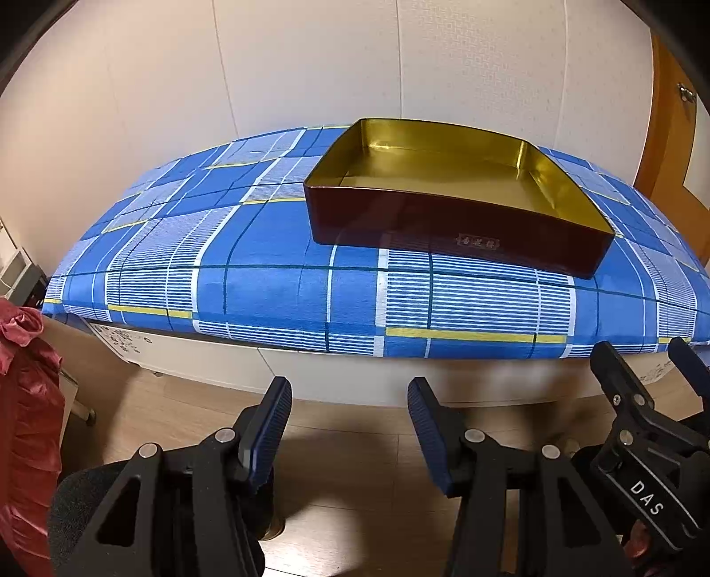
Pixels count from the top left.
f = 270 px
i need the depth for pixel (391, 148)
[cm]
Approximately 39.7 centimetres.
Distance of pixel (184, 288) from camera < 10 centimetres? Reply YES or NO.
NO
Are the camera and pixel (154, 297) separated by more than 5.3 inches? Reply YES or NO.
YES
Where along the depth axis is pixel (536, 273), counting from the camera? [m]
I'd estimate 0.200 metres.
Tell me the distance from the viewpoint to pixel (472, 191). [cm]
Maybe 29.6 centimetres.
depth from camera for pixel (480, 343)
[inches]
Approximately 8.1 inches.
